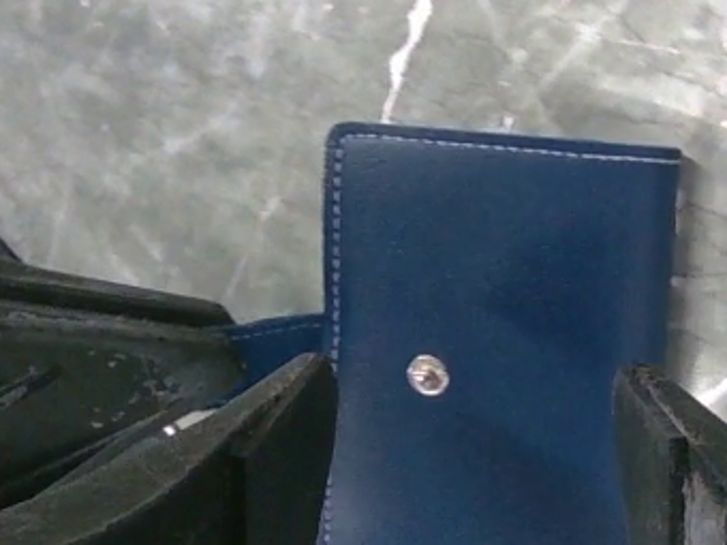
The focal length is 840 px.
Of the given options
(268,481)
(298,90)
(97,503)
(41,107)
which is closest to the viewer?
(97,503)

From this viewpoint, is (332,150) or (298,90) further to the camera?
(298,90)

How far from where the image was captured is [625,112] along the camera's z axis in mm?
177

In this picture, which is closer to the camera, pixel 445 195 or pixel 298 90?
pixel 445 195

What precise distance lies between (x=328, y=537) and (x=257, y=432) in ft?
0.309

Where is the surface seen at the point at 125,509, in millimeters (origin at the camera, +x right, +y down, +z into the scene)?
(-23, 23, 87)

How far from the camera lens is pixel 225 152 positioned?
0.277m

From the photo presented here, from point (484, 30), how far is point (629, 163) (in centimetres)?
6.1

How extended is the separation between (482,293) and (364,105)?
0.081m

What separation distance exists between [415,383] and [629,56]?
0.084 meters

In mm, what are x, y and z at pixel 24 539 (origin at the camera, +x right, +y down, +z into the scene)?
(-29, 23, 77)

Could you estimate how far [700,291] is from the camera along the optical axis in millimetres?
170

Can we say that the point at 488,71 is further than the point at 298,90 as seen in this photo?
No

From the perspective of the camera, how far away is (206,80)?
0.278m

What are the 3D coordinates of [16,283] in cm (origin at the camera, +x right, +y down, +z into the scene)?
(-6.9, 0.2, 18.3)

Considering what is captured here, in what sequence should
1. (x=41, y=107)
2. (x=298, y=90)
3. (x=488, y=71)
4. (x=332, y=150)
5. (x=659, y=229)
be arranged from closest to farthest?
1. (x=659, y=229)
2. (x=332, y=150)
3. (x=488, y=71)
4. (x=298, y=90)
5. (x=41, y=107)

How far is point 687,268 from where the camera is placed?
17.2 centimetres

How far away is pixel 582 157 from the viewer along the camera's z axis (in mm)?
161

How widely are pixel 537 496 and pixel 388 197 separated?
7.1cm

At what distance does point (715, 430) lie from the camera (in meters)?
0.099

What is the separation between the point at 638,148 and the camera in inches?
6.22

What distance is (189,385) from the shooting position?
18.9cm

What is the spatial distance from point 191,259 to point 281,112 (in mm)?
69
